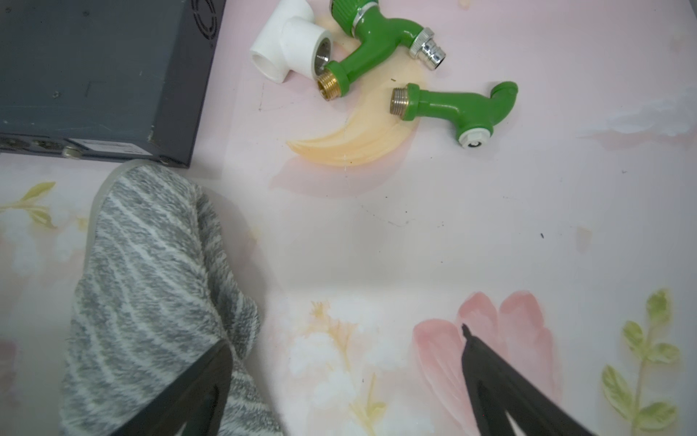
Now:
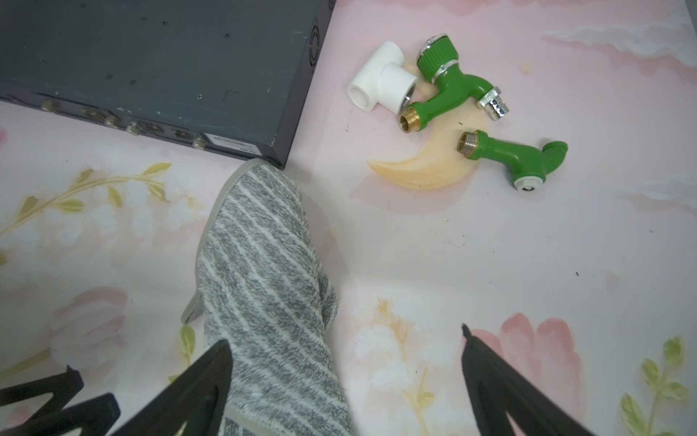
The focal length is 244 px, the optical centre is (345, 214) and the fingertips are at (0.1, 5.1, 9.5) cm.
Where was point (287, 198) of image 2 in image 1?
[169, 203]
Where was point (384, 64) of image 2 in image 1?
[285, 20]
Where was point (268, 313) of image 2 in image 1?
[139, 354]
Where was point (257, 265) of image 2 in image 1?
[131, 293]
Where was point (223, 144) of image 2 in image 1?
[102, 149]
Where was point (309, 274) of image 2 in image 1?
[193, 295]
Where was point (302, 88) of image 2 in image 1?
[195, 66]
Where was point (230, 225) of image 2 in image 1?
[109, 247]
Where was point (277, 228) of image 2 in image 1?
[153, 243]
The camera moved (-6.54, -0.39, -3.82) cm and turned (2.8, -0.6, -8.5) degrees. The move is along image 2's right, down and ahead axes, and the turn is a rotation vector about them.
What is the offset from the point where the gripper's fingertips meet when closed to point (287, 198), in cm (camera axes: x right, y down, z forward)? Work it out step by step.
In image 1: (169, 203)
Lens distortion: small
Corrected for the turn = (169, 203) rotated by (-2.8, 0.6, 8.5) degrees = (176, 190)
Disparity in x = 176 - 287 = -111 px
Pixels from centre = 176 - 345 = -169 px
Depth = (focal length × move right - pixels from centre × move ahead) / disparity = (244 × (-6.54) - (-169) × (-3.82)) / (-111) = (-1595.76 - 645.58) / (-111) = -2241.34 / (-111) = 20.2 cm
Right of the camera = (x - centre x) × depth / focal length = (287 - 345) × 20.2 / 244 = -4.8 cm
Down from the camera = (y - centre y) × depth / focal length = (198 - 214) × 20.2 / 244 = -1.3 cm
Offset = (right, down, depth) - fingertips = (-4.8, -1.3, 20.2) - (0.1, 5.1, 9.5) = (-4.9, -6.4, 10.7) cm
Is that point where the fingertips would close? no
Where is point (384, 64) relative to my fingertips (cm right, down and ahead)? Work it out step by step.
In image 1: (285, 20)
Lens distortion: small
Corrected for the turn = (285, 20) rotated by (-2.8, 0.6, 8.5) degrees = (317, 33)
Disparity in x = 317 - 384 = -67 px
Pixels from centre = 317 - 345 = -28 px
Depth = (focal length × move right - pixels from centre × move ahead) / disparity = (244 × (-6.54) - (-28) × (-3.82)) / (-67) = (-1595.76 - 106.96) / (-67) = -1702.72 / (-67) = 25.4 cm
Right of the camera ≈ 4.1 cm
Down from the camera ≈ -14.5 cm
Offset = (right, down, depth) - fingertips = (4.1, -14.5, 25.4) - (0.1, 5.1, 9.5) = (4.0, -19.6, 15.9) cm
Is that point where the fingertips would close? no
